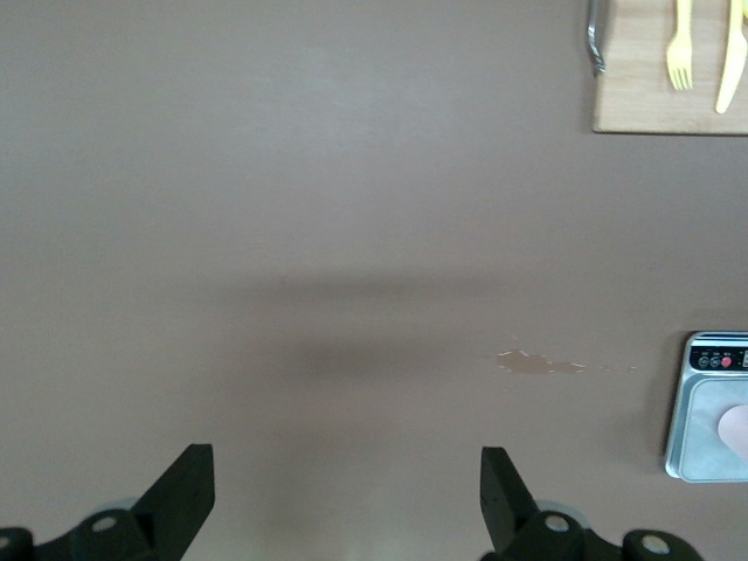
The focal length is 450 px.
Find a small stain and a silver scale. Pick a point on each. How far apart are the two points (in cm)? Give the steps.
Small stain: pixel (516, 361), depth ≈ 56.9 cm
Silver scale: pixel (707, 443), depth ≈ 56.6 cm
Offset across the image ≈ 26.4 cm
Depth offset = 56.9 - 56.6 = 0.3 cm
Total distance = sqrt(offset across the image^2 + depth offset^2) = sqrt(26.4^2 + 0.3^2) = 26.4 cm
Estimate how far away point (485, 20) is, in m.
0.48
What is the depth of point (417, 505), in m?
0.61
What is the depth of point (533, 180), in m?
0.52
